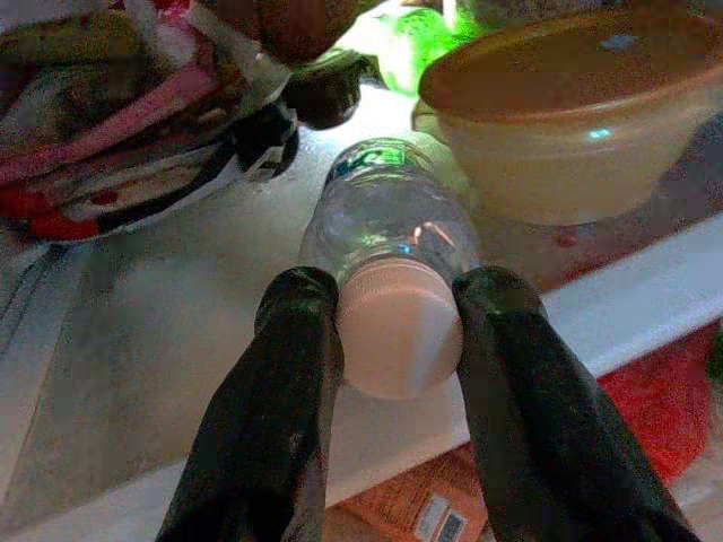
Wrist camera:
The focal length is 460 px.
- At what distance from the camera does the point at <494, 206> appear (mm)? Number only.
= 223
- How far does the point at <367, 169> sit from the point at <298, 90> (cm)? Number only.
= 21.1
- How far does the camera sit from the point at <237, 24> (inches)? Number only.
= 11.5
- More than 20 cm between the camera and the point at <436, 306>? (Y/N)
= N
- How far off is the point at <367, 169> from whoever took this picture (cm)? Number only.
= 16.2
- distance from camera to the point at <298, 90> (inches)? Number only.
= 13.4
